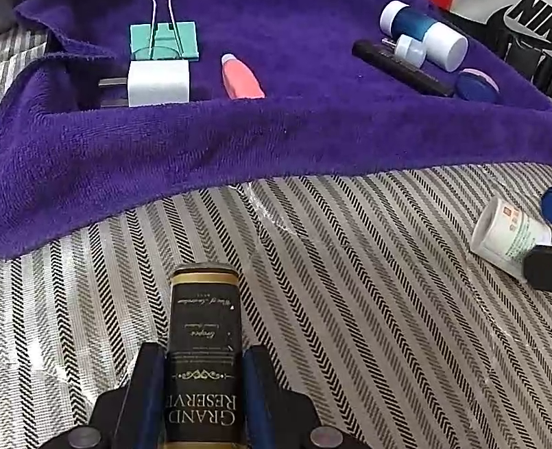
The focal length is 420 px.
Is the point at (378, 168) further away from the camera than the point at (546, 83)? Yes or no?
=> No
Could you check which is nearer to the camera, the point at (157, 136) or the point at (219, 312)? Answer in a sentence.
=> The point at (219, 312) is closer to the camera.
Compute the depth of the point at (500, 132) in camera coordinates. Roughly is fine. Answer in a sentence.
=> Its depth is about 224 mm.
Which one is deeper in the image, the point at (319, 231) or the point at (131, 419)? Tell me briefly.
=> The point at (319, 231), by depth.
